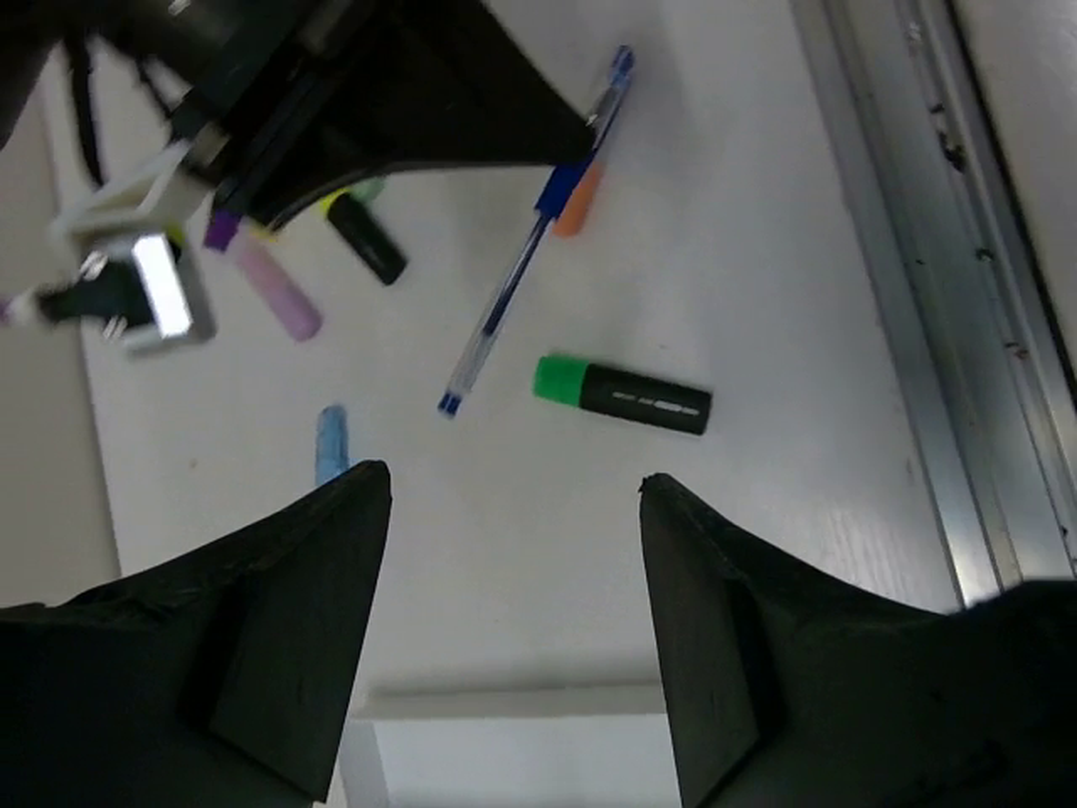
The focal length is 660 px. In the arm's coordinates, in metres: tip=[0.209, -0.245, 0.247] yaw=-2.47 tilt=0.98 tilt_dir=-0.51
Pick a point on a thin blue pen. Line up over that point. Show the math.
Thin blue pen: at (559, 189)
Spot straight below the gripper: (747, 441)
Offset right in the picture ≈ -0.036 m
Offset up in the picture ≈ 0.098 m
Picture right, in the arm's axes = (cos(yaw), sin(yaw)) = (cos(-2.47), sin(-2.47)) = (-0.783, -0.622)
Picture up, in the arm's axes = (-sin(yaw), cos(yaw)) = (0.622, -0.783)
Move = offset right * picture right + offset up * picture up = -0.036 * (-0.783, -0.622) + 0.098 * (0.622, -0.783) = (0.089, -0.054) m
Target = tip + move = (0.209, -0.245) + (0.089, -0.054) = (0.298, -0.299) m
Length of the move = sqrt(0.089^2 + (-0.054)^2) = 0.104 m
Lined up before the move (within 0.02 m)? 0.104 >= 0.02, so no
